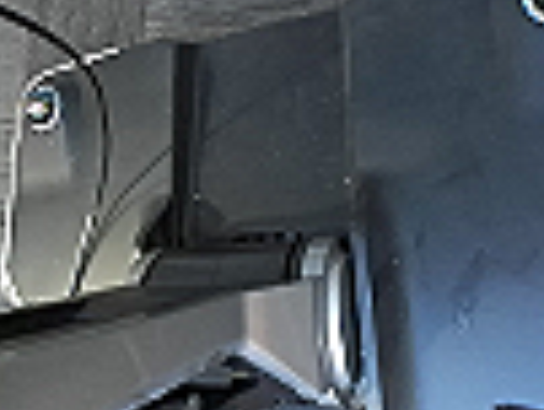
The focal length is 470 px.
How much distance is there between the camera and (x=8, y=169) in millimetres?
940

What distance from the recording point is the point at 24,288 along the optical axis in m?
0.530

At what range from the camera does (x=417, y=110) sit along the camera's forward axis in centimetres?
40.0

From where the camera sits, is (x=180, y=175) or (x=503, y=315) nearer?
(x=503, y=315)

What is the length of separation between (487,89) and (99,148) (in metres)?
0.397

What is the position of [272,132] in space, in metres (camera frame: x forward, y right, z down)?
(0.484, 0.000, -0.075)

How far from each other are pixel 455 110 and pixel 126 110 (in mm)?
341

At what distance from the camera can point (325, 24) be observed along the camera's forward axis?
0.498 m

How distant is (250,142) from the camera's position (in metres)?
0.491

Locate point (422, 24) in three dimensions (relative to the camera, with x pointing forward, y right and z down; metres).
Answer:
(0.412, 0.133, -0.160)

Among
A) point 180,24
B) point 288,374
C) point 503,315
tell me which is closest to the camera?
point 288,374

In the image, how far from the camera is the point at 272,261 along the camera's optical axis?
1.129ft

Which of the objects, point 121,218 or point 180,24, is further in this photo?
point 180,24

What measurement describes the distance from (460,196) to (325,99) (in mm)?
169

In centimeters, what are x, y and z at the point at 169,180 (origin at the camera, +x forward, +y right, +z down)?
(48.4, -10.5, -2.5)

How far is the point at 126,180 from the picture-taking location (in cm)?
50.3

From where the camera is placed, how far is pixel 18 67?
941 mm

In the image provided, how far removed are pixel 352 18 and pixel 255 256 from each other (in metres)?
0.248

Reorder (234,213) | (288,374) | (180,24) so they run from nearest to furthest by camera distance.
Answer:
(288,374) < (234,213) < (180,24)

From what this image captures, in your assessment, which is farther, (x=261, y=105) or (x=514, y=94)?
(x=261, y=105)

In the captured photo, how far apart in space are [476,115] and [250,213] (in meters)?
0.222

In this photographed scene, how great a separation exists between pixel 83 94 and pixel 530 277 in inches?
19.31

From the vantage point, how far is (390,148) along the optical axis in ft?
1.318
